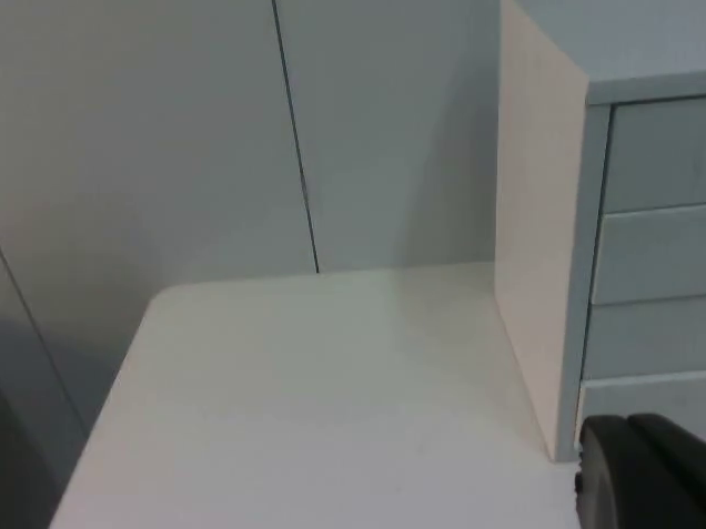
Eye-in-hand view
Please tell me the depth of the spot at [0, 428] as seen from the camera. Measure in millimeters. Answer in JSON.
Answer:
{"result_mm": 1025}
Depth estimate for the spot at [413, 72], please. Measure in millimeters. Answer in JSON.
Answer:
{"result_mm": 745}
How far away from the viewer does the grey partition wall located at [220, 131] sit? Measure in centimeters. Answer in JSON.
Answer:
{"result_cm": 77.7}
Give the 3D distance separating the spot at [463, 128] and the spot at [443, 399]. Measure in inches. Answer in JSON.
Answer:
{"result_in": 12.3}
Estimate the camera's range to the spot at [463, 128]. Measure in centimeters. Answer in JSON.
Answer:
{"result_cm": 78.2}
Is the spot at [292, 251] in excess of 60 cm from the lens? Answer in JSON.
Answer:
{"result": true}
